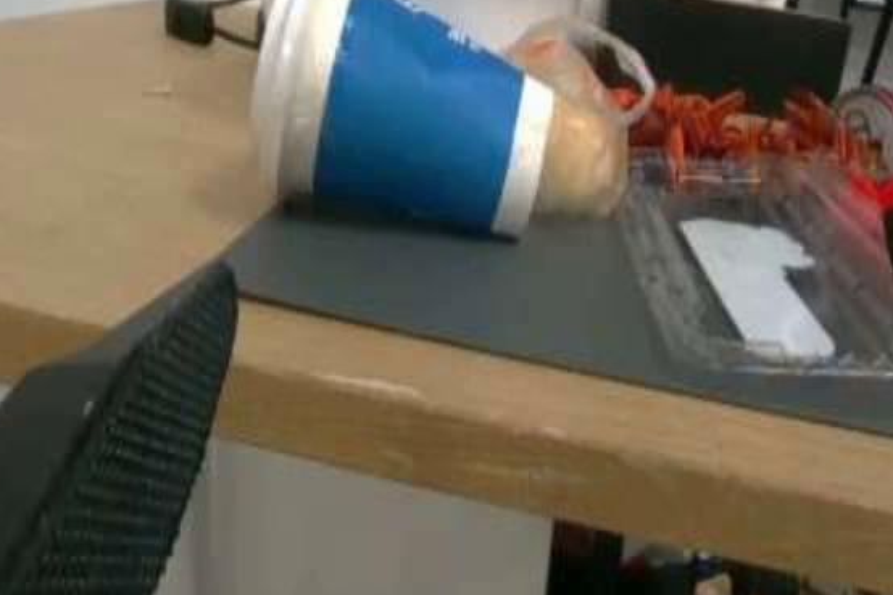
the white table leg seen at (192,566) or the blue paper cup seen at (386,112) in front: blue paper cup
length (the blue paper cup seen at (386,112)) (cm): 12.3
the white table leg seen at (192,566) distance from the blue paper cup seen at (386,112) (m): 0.772
